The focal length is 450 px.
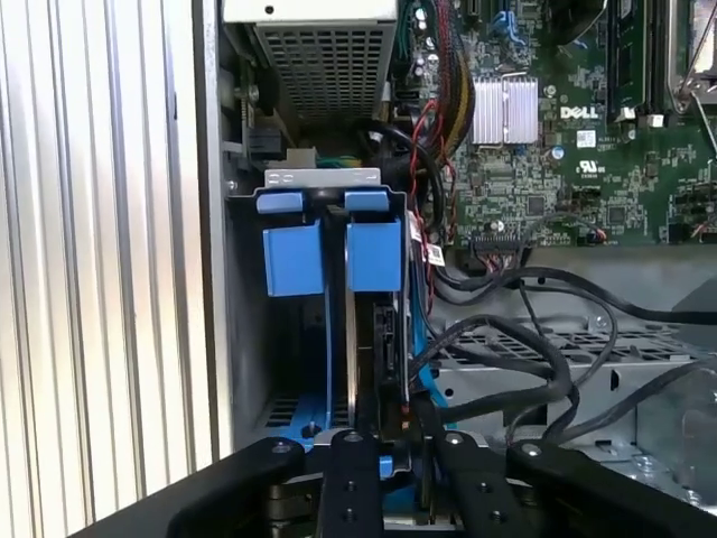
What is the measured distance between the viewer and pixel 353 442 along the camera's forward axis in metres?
0.109

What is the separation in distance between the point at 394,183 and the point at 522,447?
17.9 cm

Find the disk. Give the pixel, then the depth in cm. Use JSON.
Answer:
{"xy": [385, 335], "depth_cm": 17.8}

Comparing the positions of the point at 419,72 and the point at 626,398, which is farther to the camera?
the point at 419,72

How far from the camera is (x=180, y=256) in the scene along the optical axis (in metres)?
0.327

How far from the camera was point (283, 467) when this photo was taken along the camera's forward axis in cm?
9.8

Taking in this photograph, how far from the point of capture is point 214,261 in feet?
0.524

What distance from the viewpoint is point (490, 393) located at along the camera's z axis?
23.3cm

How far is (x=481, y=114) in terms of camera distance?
0.298 m

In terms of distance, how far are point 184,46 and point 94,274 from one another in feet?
0.586

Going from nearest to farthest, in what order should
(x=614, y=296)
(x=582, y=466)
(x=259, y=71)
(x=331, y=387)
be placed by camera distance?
(x=582, y=466), (x=259, y=71), (x=331, y=387), (x=614, y=296)

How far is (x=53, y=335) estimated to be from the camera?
32.4 cm

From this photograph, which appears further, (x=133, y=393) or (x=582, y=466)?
(x=133, y=393)

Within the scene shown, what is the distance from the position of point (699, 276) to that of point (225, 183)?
1.134 feet

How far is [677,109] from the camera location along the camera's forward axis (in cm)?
30.6

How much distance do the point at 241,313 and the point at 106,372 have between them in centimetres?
20.3

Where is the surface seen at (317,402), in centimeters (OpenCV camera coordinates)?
(-2.2, 7.0, 24.2)

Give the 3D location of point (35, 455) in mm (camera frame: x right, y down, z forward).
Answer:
(-241, 135, 328)
